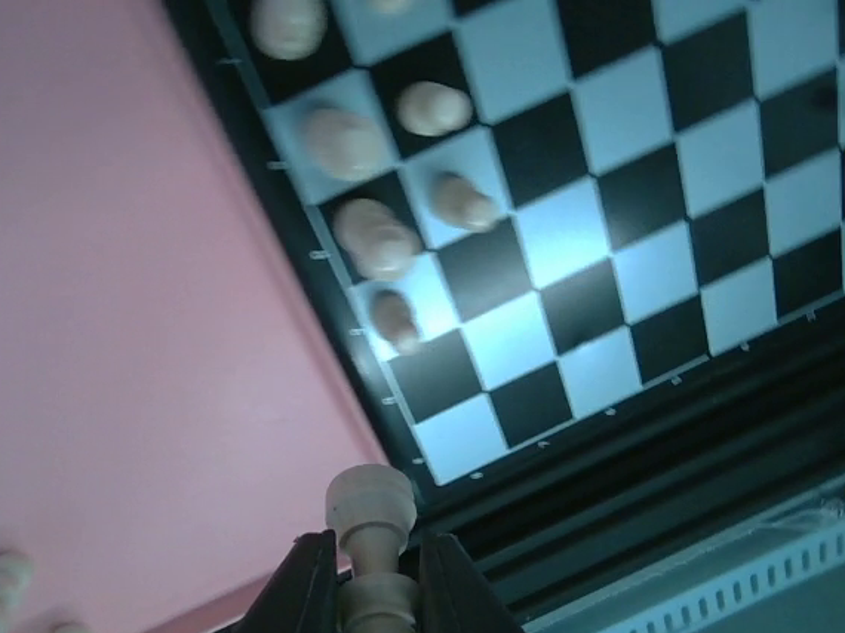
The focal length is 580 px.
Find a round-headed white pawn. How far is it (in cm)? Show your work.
Position in the image: (286, 28)
Edges: (251, 30), (325, 30)
Size in the image = 325 − 251 = 74 px
True size ≈ 2.2 cm
Distance = focal length × true size / size in the image = 580 × 2.2 / 74 = 17.2 cm
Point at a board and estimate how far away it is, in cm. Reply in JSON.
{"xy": [663, 156], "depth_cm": 20.6}
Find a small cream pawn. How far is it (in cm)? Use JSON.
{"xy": [432, 110], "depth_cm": 16.1}
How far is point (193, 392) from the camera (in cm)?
22.3
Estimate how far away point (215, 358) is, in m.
0.219
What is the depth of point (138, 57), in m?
0.175
